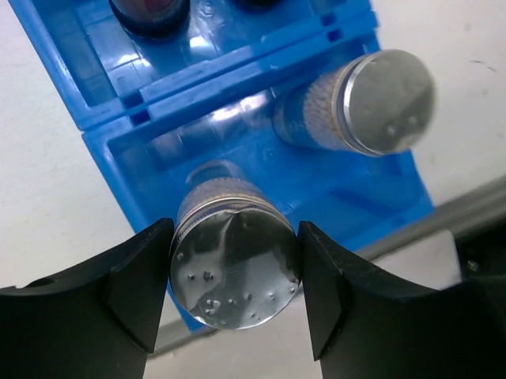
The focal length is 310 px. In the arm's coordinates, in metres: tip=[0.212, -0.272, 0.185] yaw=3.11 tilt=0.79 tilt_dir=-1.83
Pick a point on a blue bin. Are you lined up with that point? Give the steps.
Blue bin: at (195, 106)
Spot straight below the gripper: (235, 227)
Error right in the image ≈ -0.015 m
Error up in the image ≈ 0.066 m
Image right, in the arm's axes = (cos(yaw), sin(yaw)) = (cos(3.11), sin(3.11)) = (-1.000, 0.032)
Image up, in the arm's axes = (-sin(yaw), cos(yaw)) = (-0.032, -1.000)
Move = error right × image right + error up × image up = -0.015 × (-1.000, 0.032) + 0.066 × (-0.032, -1.000) = (0.013, -0.066) m
Goal = tip + move = (0.212, -0.272) + (0.013, -0.066) = (0.225, -0.338) m
Length of the move = √(0.013² + (-0.066)²) = 0.067 m
Lined up (within 0.02 m)? 0.067 ≥ 0.02, so no
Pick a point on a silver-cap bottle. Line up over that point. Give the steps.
Silver-cap bottle: at (236, 258)
Spot straight below the gripper: (235, 227)
Error right in the image ≈ -0.005 m
Error up in the image ≈ -0.007 m
Image right, in the arm's axes = (cos(yaw), sin(yaw)) = (cos(3.11), sin(3.11)) = (-1.000, 0.032)
Image up, in the arm's axes = (-sin(yaw), cos(yaw)) = (-0.032, -1.000)
Move = error right × image right + error up × image up = -0.005 × (-1.000, 0.032) + (-0.007) × (-0.032, -1.000) = (0.005, 0.007) m
Goal = tip + move = (0.212, -0.272) + (0.005, 0.007) = (0.217, -0.265) m
Length of the move = √(0.005² + 0.007²) = 0.009 m
Already lined up (within 0.02 m)? 0.009 < 0.02, so yes
